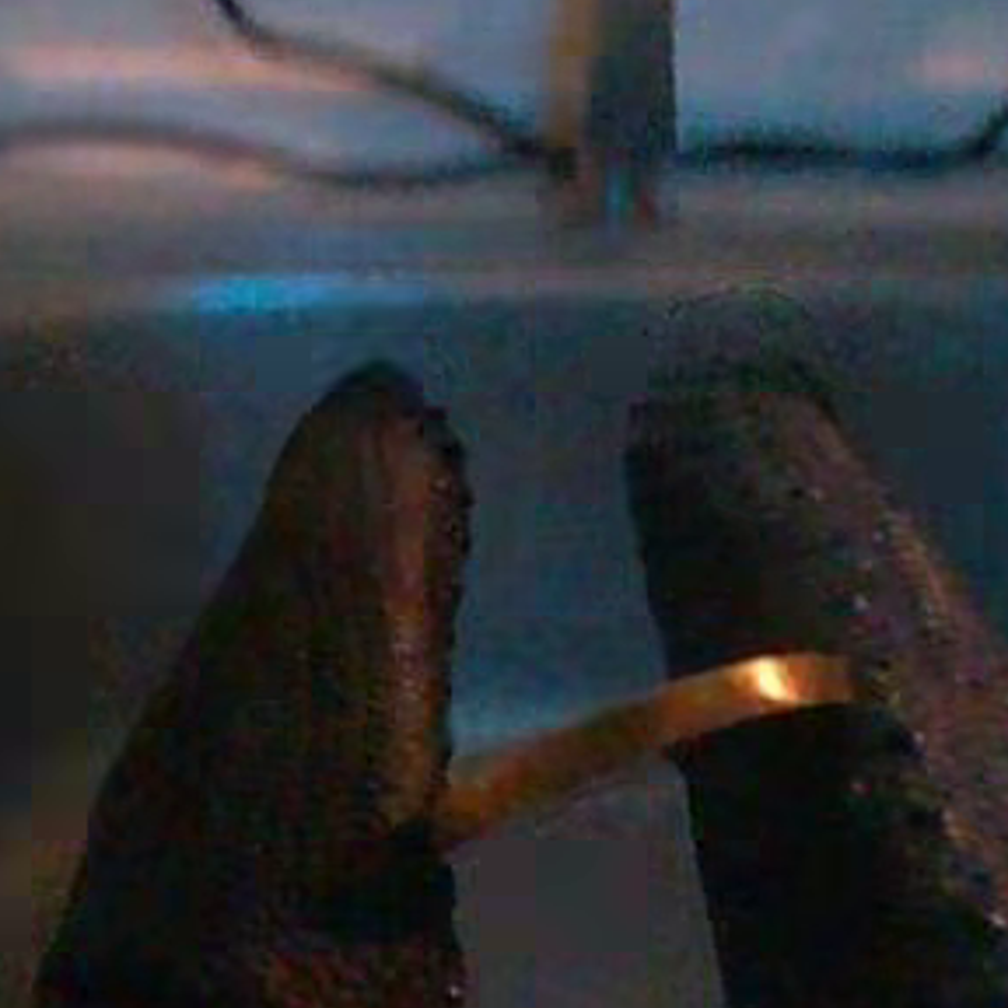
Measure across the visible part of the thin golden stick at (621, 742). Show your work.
True size ≈ 2.1 cm
Endpoints: (439, 809), (850, 658)
Size in the image = √((850 - 439)² + (809 - 658)²) = 438 px
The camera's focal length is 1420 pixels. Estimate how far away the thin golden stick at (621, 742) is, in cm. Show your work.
Distance = focal length × true size / size in the image = 1420 × 2.1 / 438 = 6.8 cm
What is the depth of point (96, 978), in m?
0.060
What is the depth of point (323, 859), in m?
0.062
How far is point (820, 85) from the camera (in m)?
0.511
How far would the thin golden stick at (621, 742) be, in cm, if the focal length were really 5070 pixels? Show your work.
Distance = focal length × true size / size in the image = 5070 × 2.1 / 438 = 24.3 cm
